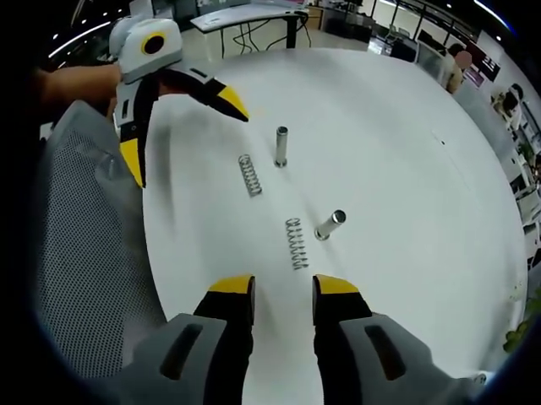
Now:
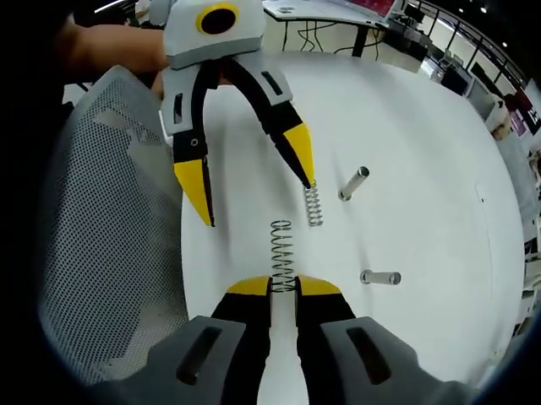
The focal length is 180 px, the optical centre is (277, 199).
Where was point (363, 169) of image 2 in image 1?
[281, 128]
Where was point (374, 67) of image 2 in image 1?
[308, 52]
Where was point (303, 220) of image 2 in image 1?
[244, 193]
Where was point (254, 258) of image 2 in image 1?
[205, 237]
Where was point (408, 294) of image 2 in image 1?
[380, 244]
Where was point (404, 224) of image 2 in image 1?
[353, 176]
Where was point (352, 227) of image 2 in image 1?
[293, 189]
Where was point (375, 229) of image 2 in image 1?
[320, 186]
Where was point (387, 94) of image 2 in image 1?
[321, 71]
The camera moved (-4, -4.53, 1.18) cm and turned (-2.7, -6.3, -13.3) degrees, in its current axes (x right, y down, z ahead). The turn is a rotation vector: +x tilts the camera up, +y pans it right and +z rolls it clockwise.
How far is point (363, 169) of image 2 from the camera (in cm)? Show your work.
Same point in image 1: (281, 128)
Lens distortion: too large to triangulate
Estimated depth ≈ 15.1 cm
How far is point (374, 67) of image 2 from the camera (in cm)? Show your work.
Same point in image 1: (308, 52)
Lens distortion: too large to triangulate
Estimated depth ≈ 35.8 cm
